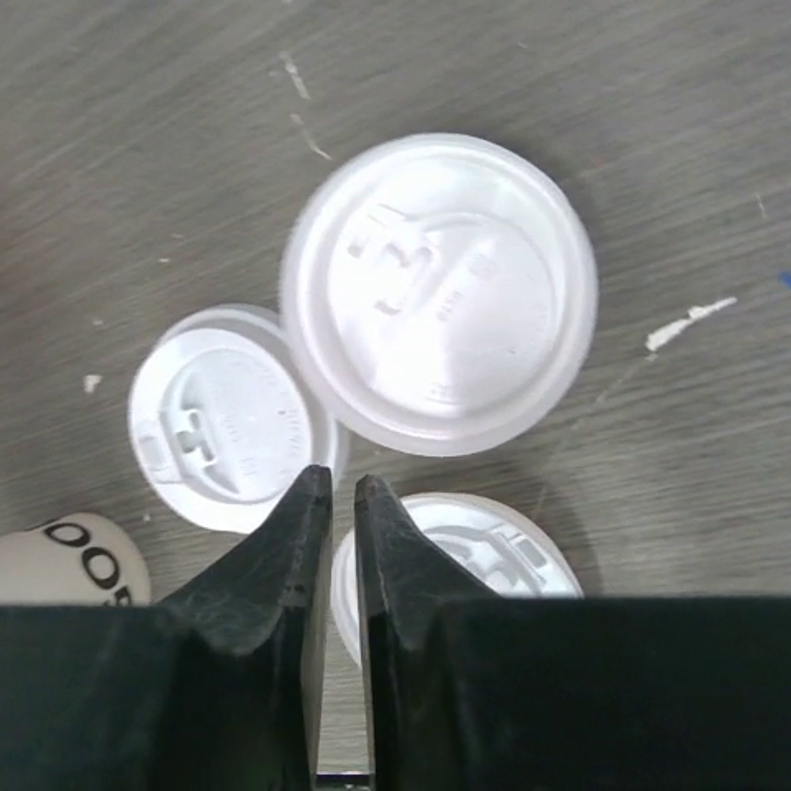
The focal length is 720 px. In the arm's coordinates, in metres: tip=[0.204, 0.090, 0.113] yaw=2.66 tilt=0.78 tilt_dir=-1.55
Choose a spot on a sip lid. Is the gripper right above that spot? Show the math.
Sip lid: pixel (231, 427)
Spot straight below the gripper: (449, 417)
Error right in the picture: about -0.086 m
Error up in the picture: about -0.015 m
Picture right, in the arm's axes = (cos(yaw), sin(yaw)) = (cos(2.66), sin(2.66)) = (-0.886, 0.463)
Picture up, in the arm's axes = (-sin(yaw), cos(yaw)) = (-0.463, -0.886)
Move = error right * picture right + error up * picture up = -0.086 * (-0.886, 0.463) + (-0.015) * (-0.463, -0.886) = (0.083, -0.027) m
New position = tip + move = (0.204, 0.090) + (0.083, -0.027) = (0.287, 0.063) m
Distance to move = sqrt(0.083^2 + (-0.027)^2) = 0.087 m
Lined up (within 0.02 m)? 0.087 >= 0.02, so no
